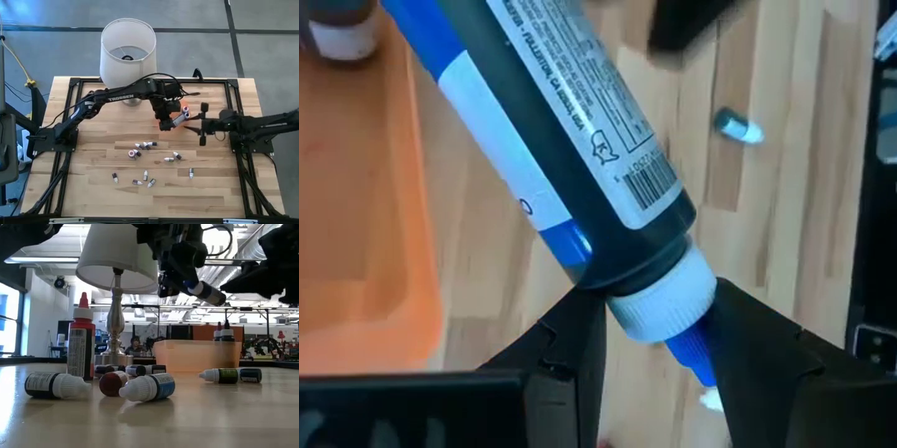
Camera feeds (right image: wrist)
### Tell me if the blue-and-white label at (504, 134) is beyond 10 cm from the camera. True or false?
false

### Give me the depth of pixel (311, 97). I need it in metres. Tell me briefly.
Relative to the camera, pixel (311, 97) sits at a depth of 0.208 m.

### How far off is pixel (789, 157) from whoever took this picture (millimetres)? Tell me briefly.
The camera sees pixel (789, 157) at a depth of 373 mm.

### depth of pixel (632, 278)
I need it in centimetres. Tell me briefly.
Measured from the camera, pixel (632, 278) is 8.7 cm away.

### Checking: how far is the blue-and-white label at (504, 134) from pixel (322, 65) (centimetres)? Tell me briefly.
A string stretched from the blue-and-white label at (504, 134) to pixel (322, 65) would measure 18.5 cm.

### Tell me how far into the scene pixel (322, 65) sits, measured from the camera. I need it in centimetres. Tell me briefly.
The depth of pixel (322, 65) is 21.0 cm.

